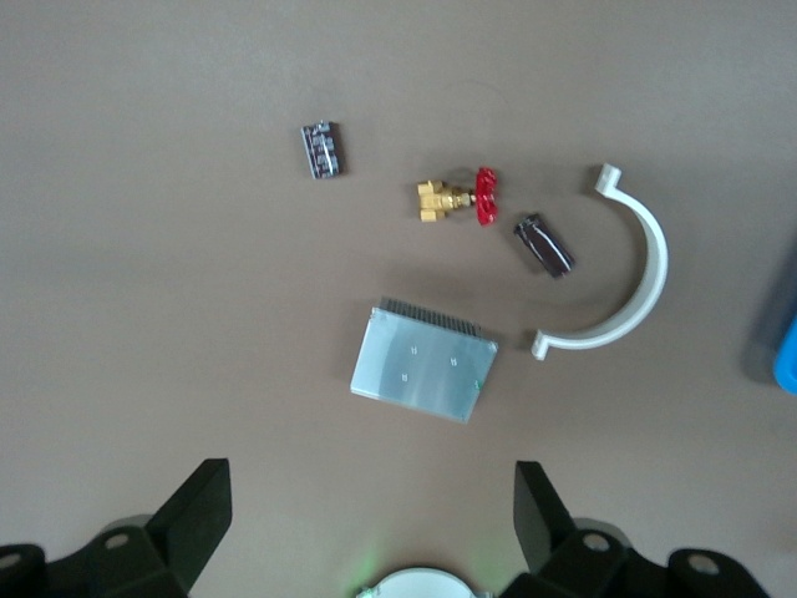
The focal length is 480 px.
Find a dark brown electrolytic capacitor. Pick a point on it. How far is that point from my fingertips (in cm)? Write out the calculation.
Where the fingertips would meet: at (372, 486), depth ≈ 16.4 cm
Dark brown electrolytic capacitor: at (532, 231), depth ≈ 45.1 cm
Forward = object depth - fingertip depth = 45.1 - 16.4 = 28.7 cm
Right of the fingertips ≈ 13.2 cm
Down from the fingertips ≈ -13.1 cm
Distance = sqrt(forward^2 + right^2 + down^2) = sqrt(28.7^2 + 13.2^2 + (-13.1)^2) = 34.2 cm
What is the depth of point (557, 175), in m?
0.454
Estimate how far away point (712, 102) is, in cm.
42.5
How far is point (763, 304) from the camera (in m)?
0.490
